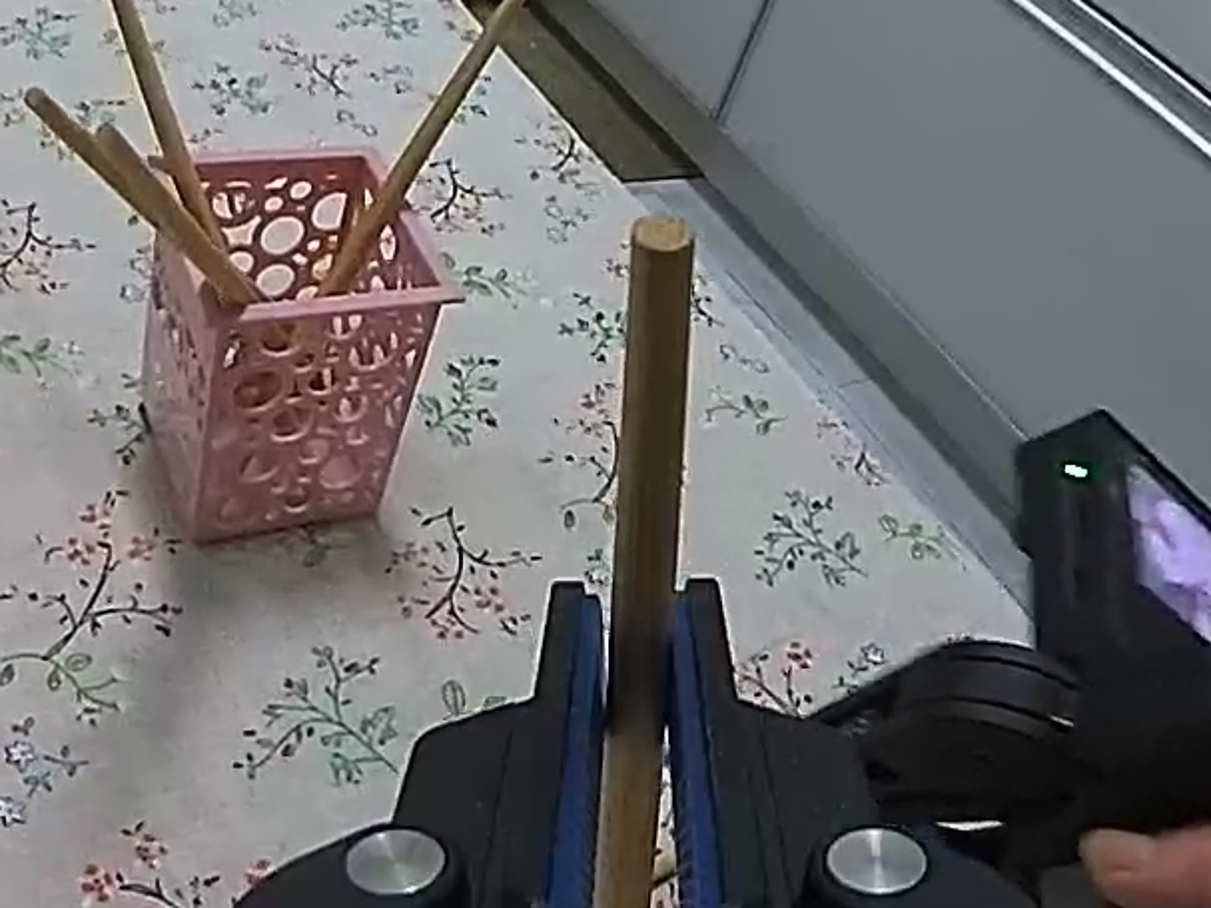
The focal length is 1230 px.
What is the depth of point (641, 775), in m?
0.11
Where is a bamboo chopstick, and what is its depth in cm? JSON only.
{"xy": [386, 198], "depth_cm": 36.0}
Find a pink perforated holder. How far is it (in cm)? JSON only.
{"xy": [276, 404], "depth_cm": 34.0}
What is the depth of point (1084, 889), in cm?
21.0
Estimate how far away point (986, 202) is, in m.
0.97
